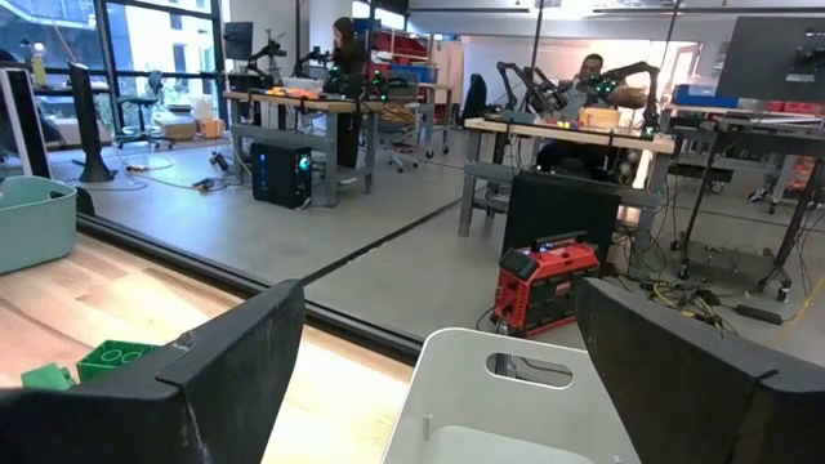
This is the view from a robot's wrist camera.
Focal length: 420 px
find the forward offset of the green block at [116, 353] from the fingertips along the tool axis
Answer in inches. about 6.9in
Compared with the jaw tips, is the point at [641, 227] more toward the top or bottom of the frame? top
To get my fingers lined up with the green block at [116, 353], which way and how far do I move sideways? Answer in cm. left 24.3cm
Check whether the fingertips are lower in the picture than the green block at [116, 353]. no
